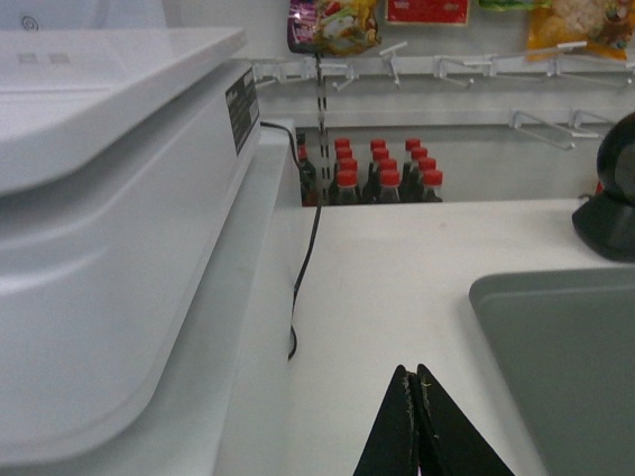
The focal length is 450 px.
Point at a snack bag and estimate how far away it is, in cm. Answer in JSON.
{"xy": [322, 27], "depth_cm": 82.8}
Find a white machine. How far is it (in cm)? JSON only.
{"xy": [120, 246], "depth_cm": 10.5}
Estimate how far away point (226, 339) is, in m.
0.15
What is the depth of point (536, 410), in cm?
27.1
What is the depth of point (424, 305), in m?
0.37
